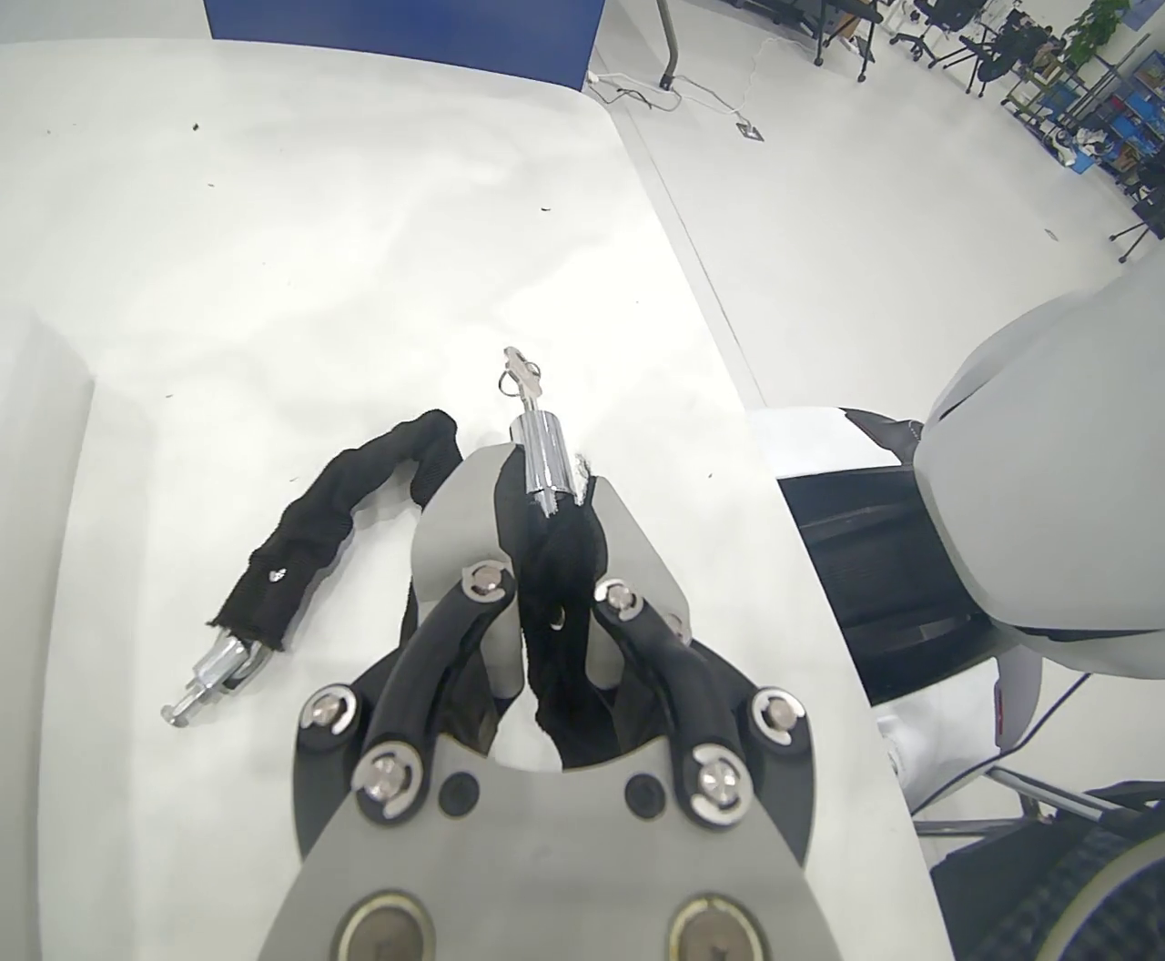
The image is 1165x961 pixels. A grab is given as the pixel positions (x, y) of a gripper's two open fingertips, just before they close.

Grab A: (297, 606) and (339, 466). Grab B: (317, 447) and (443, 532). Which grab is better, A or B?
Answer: B

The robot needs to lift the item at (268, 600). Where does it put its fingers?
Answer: [[271, 501], [360, 572]]

